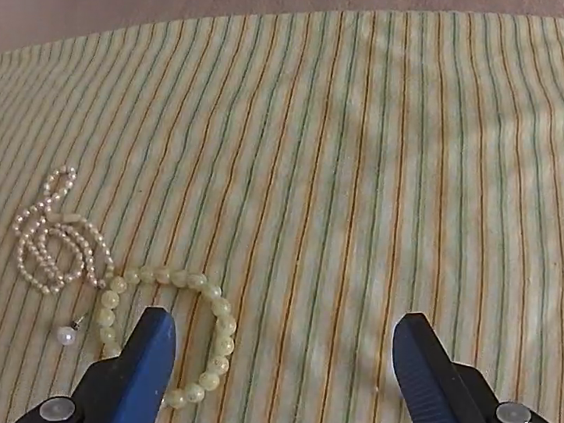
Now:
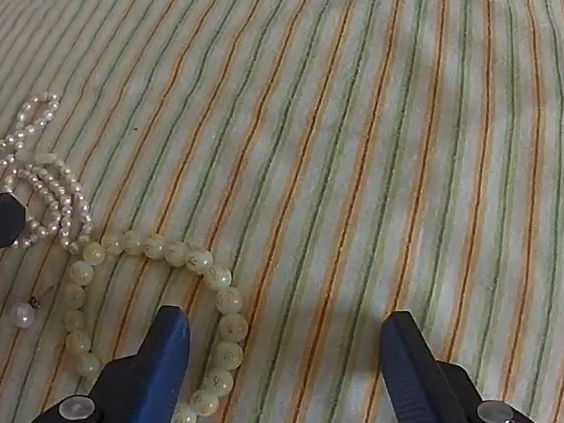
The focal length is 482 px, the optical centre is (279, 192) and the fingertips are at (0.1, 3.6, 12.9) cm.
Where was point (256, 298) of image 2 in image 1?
[240, 303]
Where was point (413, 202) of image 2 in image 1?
[347, 225]
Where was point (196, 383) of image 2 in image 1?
[201, 368]
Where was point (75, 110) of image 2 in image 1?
[90, 179]
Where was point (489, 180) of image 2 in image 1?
[405, 203]
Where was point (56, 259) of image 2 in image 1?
[88, 292]
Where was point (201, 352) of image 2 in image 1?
[203, 346]
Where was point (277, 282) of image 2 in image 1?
[254, 291]
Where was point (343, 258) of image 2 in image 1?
[299, 270]
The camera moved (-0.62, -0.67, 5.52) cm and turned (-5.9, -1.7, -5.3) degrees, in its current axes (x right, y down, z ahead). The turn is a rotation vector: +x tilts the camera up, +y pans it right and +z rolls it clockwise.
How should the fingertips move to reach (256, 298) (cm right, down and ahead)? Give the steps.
Same point in image 1: (240, 303)
Lens distortion: small
With the camera's turn undone = (240, 303) rotated by (5.9, 1.7, 5.3) degrees = (247, 248)
Parallax in y = 248 − 298 = -50 px
Pixels from centre = 248 − 192 = 56 px
Depth = (focal length × move down − pixels from centre × move ahead) ÷ parallax = (482 × (-0.67) − 56 × 5.52) ÷ (-50) = (-322.94 − 309.12) ÷ (-50) = -632.06 ÷ (-50) = 12.6 cm
Right of the camera = (x − centre x) × depth ÷ focal length = (256 − 279) × 12.6 ÷ 482 = -0.6 cm
Down from the camera = (y − centre y) × depth ÷ focal length = (298 − 192) × 12.6 ÷ 482 = 2.8 cm
Offset = (right, down, depth) − fingertips = (-0.6, 2.8, 12.6) − (0.1, 3.6, 12.9) = (-0.7, -0.8, -0.3) cm
Between the fingers? yes
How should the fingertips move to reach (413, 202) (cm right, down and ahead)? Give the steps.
Same point in image 1: (347, 225)
Lens distortion: small
With the camera's turn undone = (347, 225) rotated by (5.9, 1.7, 5.3) degrees = (360, 182)
Parallax in x = 360 − 413 = -53 px
Pixels from centre = 360 − 279 = 81 px
Depth = (focal length × move right − pixels from centre × move ahead) ÷ parallax = (482 × (-0.62) − 81 × 5.52) ÷ (-53) = (-298.84 − 447.12) ÷ (-53) = -745.96 ÷ (-53) = 14.1 cm
Right of the camera = (x − centre x) × depth ÷ focal length = (413 − 279) × 14.1 ÷ 482 = 3.9 cm
Down from the camera = (y − centre y) × depth ÷ focal length = (202 − 192) × 14.1 ÷ 482 = 0.3 cm
Offset = (right, down, depth) − fingertips = (3.9, 0.3, 14.1) − (0.1, 3.6, 12.9) = (3.8, -3.3, 1.2) cm
Between the fingers? no
